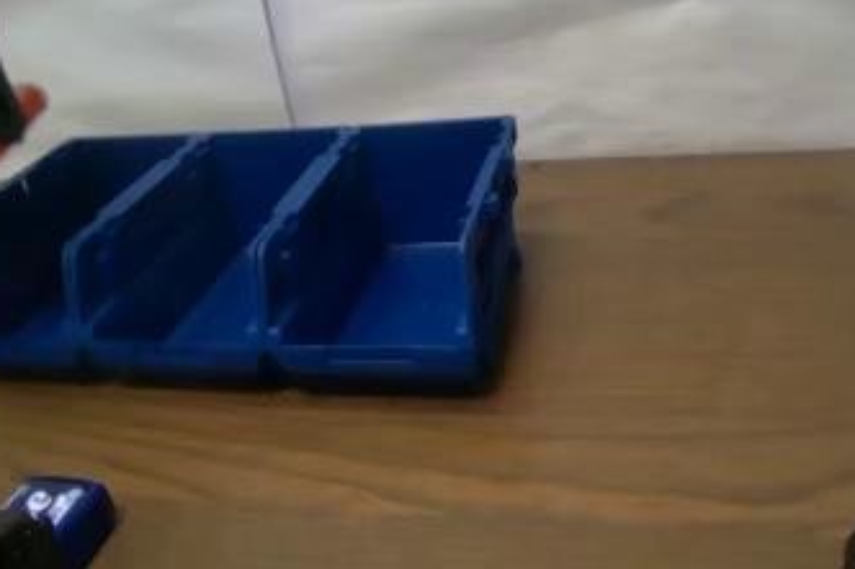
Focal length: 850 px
Input: How far are the pincers' tips from the blue tray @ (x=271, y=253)? Give it in millimetres. Answer in JSON.
Output: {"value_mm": 304}
